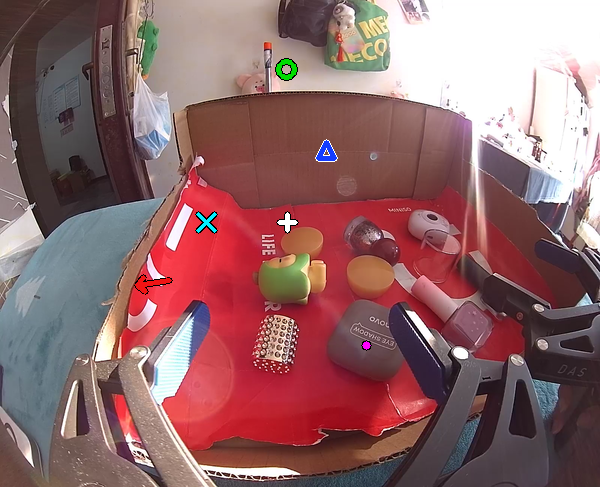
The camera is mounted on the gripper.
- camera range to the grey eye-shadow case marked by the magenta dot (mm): 119
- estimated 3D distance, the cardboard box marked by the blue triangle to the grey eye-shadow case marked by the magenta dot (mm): 206
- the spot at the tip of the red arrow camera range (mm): 109
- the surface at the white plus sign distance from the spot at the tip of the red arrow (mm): 173
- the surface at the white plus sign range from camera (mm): 255
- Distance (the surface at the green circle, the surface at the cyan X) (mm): 1026
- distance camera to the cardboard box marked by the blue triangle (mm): 247
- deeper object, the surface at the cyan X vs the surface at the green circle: surface at the green circle
